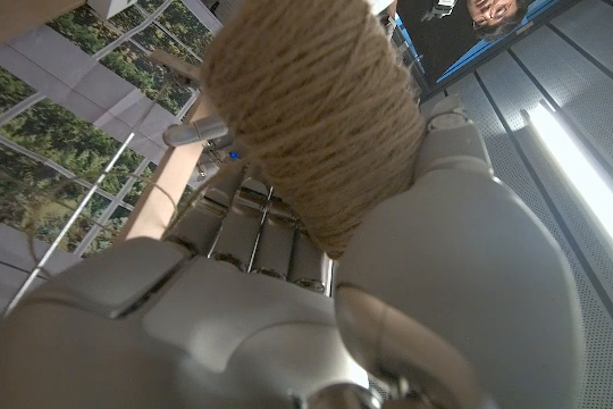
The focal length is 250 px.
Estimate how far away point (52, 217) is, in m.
0.424
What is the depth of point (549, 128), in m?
1.204
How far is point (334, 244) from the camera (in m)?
0.098
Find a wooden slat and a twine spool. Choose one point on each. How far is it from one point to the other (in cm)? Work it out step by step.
Wooden slat: pixel (5, 21), depth ≈ 44.1 cm
Twine spool: pixel (308, 85), depth ≈ 7.1 cm
Offset in the image plane ≈ 58.8 cm
Depth offset = 44.1 − 7.1 = 37.0 cm
Total distance = √(offset in the image plane² + depth offset²) = √(58.8² + 37.0²) = 69.5 cm
